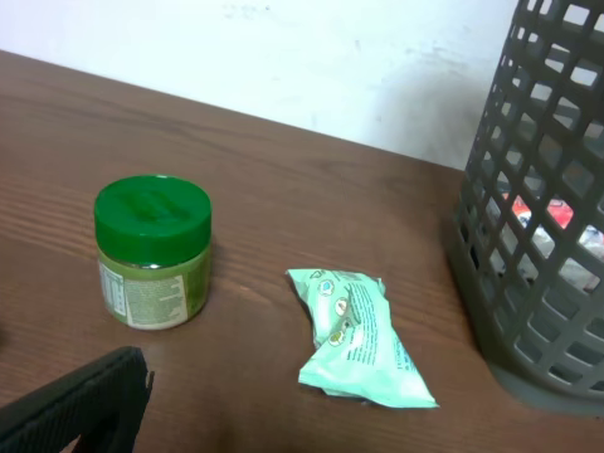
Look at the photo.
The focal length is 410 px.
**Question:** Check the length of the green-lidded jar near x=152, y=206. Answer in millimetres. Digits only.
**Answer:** 99

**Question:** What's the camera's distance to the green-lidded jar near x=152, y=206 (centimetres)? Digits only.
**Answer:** 24.4

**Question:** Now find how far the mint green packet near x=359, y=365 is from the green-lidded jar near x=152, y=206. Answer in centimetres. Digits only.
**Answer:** 15.5

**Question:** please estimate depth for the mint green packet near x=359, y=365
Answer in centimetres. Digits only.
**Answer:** 24.0

